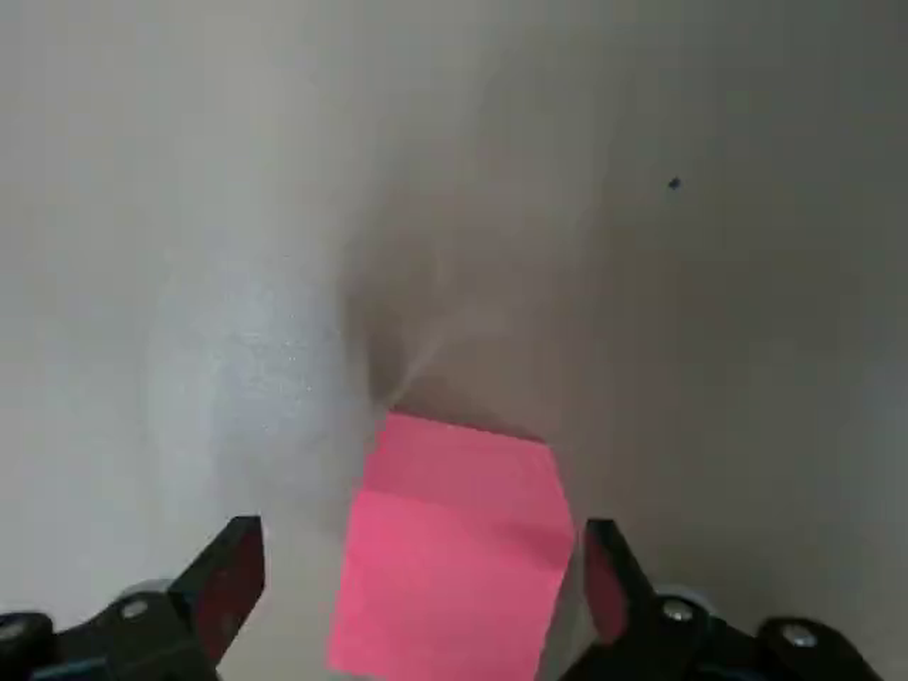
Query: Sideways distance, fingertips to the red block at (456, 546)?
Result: 8 mm right or so.
